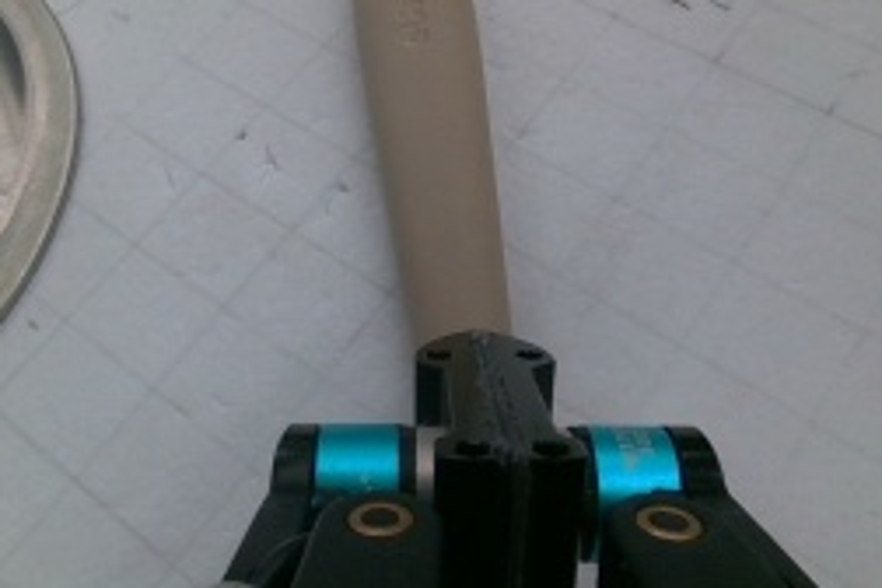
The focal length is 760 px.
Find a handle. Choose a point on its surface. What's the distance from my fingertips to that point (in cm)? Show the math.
Where the fingertips would meet: at (472, 406), depth ≈ 11.2 cm
Handle: at (414, 8), depth ≈ 14.2 cm
Forward = object depth - fingertip depth = 14.2 - 11.2 = 3.0 cm
Right of the fingertips ≈ -0.8 cm
Down from the fingertips ≈ -7.3 cm
Total distance = √(forward² + right² + down²) = √(3.0² + (-0.8)² + (-7.3)²) = 7.9 cm
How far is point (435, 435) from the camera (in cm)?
7.7
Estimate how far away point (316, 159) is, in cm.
14.9
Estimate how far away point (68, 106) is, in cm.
15.8
